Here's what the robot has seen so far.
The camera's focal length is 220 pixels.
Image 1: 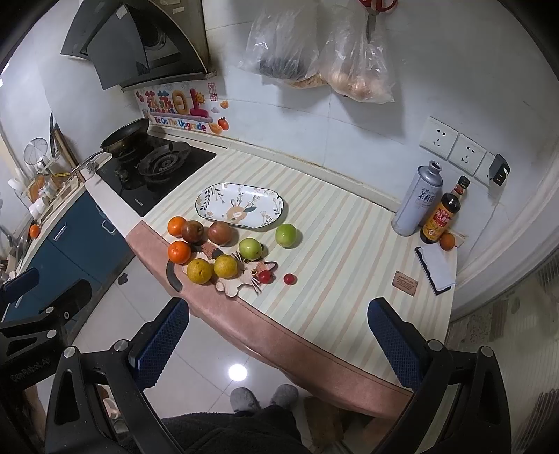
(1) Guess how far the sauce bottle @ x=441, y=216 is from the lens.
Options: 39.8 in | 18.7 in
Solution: 18.7 in
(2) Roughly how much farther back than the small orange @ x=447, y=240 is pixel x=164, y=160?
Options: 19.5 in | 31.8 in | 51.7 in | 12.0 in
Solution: 12.0 in
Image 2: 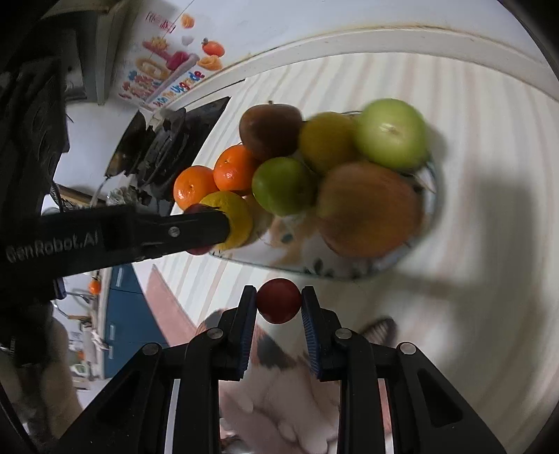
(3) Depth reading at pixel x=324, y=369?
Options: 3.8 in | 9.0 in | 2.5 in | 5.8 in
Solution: 2.5 in
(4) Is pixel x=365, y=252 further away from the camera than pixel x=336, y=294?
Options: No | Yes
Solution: No
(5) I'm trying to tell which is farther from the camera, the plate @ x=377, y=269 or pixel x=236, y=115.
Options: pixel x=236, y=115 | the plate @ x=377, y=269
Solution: pixel x=236, y=115
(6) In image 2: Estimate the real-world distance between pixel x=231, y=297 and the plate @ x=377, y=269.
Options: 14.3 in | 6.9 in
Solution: 6.9 in
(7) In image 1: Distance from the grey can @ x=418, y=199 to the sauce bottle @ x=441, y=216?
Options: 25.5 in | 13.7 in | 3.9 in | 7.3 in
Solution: 3.9 in
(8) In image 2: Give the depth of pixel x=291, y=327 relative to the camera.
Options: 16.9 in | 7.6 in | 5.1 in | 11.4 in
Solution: 7.6 in
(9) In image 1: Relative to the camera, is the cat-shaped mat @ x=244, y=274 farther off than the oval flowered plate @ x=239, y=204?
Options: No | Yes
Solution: No
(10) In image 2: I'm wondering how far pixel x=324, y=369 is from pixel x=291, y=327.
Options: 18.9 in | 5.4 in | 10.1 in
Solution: 5.4 in
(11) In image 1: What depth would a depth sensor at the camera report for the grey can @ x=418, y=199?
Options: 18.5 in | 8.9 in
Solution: 18.5 in
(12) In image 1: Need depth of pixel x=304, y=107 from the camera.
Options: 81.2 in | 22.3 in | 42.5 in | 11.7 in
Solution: 22.3 in
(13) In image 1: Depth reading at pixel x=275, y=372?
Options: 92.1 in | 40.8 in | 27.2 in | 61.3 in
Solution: 40.8 in
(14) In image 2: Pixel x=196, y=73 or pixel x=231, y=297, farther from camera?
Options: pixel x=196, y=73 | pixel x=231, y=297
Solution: pixel x=196, y=73
